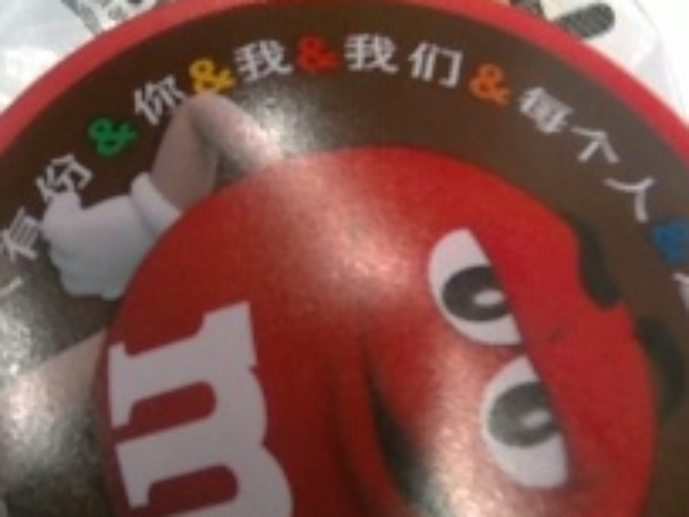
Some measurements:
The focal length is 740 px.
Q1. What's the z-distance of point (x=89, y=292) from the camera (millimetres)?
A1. 60 millimetres

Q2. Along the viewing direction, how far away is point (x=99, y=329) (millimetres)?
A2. 60 millimetres

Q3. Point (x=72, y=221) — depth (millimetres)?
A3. 61 millimetres

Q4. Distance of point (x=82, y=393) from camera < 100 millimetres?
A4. yes

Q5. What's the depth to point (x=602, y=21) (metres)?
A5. 0.15 metres

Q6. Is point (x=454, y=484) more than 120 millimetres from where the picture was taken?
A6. no

